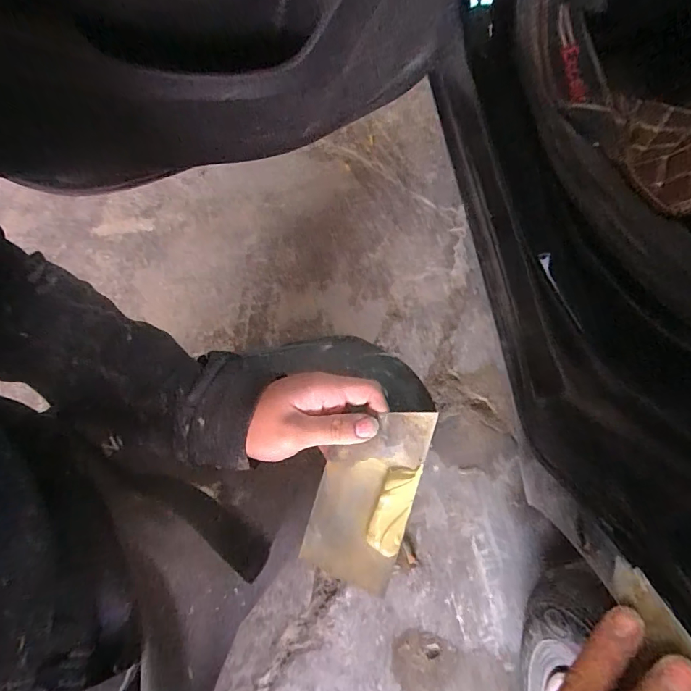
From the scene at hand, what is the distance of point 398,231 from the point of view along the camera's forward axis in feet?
3.175

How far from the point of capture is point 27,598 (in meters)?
0.283

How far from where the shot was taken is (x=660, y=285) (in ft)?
1.411

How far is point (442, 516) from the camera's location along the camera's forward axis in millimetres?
731

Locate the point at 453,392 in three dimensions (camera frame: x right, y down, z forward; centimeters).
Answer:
(20.1, 8.7, 81.3)

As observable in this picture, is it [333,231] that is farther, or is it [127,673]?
[333,231]

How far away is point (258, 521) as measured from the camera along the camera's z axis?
0.396 m

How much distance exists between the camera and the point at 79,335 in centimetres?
36.4

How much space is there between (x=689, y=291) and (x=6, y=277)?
0.597 meters

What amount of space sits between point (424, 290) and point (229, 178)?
53.8 centimetres

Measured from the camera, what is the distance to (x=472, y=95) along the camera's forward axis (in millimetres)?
710

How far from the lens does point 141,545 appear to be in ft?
1.230

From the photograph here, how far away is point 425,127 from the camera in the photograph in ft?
3.584

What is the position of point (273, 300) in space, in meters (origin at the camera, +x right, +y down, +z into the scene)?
(-0.150, -0.094, 0.902)

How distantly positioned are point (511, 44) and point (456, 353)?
51.0cm

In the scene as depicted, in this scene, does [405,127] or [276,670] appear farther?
[405,127]

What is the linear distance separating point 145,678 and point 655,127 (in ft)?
2.554

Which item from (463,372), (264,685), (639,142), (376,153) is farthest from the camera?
(376,153)

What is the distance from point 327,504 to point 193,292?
0.702m

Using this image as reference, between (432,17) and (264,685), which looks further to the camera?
(264,685)

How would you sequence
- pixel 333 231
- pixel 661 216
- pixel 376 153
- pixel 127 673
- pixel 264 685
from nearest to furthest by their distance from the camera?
pixel 127 673 → pixel 661 216 → pixel 264 685 → pixel 333 231 → pixel 376 153

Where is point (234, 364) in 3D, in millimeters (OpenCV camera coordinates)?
(-97, 17, 380)

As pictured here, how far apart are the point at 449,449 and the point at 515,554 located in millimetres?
192
